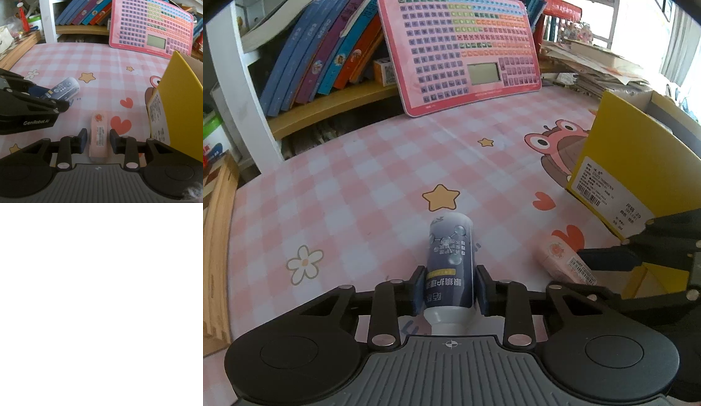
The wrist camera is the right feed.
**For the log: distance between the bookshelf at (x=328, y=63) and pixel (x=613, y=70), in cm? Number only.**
57.0

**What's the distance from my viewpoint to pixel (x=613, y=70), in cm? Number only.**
35.1

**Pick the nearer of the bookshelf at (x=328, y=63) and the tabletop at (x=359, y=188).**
tabletop

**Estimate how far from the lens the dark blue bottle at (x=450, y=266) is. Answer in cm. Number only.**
13.3

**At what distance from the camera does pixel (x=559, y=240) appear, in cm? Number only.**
17.0

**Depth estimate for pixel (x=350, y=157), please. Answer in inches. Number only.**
10.2

